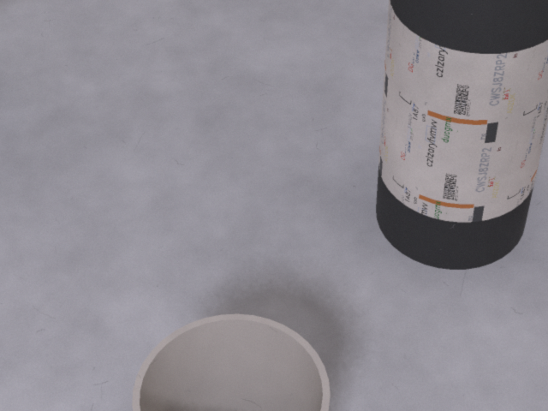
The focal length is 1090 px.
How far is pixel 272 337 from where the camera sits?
46.8cm

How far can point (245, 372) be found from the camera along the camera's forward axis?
0.488m

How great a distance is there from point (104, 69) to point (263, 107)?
116 millimetres

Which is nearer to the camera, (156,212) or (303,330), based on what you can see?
(303,330)

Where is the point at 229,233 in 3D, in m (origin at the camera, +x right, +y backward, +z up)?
(-0.026, -0.639, -0.016)

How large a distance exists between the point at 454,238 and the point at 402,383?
0.285ft

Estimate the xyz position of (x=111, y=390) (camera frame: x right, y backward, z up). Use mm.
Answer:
(-84, -567, -96)

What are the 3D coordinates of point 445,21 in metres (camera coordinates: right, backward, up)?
(0.078, -0.497, 0.084)

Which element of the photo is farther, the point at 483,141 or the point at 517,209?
the point at 517,209

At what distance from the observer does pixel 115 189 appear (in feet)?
2.186

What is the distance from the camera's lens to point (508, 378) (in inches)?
22.27

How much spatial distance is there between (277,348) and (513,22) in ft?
0.591

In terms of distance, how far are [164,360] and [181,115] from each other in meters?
0.280

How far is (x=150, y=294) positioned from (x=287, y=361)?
6.22 inches

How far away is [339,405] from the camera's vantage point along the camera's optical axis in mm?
557

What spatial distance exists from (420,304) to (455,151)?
0.096m

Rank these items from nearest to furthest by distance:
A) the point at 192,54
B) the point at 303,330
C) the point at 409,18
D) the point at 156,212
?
the point at 409,18 < the point at 303,330 < the point at 156,212 < the point at 192,54

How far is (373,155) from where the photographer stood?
681 millimetres

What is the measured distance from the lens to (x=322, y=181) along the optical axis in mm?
667

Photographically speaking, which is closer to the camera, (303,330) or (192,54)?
(303,330)

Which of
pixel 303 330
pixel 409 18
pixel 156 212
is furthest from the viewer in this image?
pixel 156 212

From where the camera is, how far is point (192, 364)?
47.6 cm

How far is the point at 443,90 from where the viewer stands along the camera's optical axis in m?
0.525
